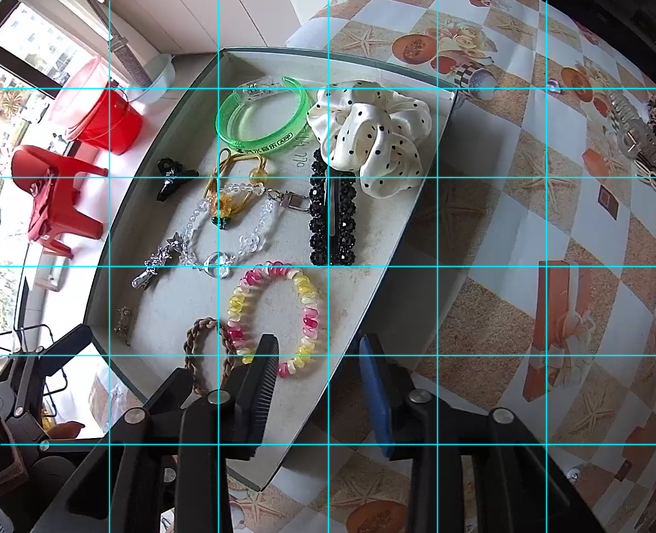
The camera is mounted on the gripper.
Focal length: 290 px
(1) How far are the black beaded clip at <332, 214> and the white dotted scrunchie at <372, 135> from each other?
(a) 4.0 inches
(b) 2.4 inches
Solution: b
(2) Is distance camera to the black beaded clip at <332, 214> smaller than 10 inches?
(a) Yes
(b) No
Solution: a
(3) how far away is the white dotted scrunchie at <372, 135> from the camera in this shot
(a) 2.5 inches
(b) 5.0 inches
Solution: b
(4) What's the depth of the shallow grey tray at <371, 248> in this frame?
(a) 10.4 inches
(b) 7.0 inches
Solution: b
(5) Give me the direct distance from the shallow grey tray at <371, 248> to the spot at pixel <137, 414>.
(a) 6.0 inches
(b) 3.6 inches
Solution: a
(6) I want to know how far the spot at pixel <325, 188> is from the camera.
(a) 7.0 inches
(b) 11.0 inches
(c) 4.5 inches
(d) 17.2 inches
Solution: a
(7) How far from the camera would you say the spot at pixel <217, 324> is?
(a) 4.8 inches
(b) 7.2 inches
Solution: b
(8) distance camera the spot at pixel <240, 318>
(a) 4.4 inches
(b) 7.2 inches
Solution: b
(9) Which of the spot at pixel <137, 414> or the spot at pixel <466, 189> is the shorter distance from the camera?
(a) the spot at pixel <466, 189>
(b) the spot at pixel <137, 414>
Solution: b
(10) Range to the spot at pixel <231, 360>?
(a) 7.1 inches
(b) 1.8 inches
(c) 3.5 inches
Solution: a
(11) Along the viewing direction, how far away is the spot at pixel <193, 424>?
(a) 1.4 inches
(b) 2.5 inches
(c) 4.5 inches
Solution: b
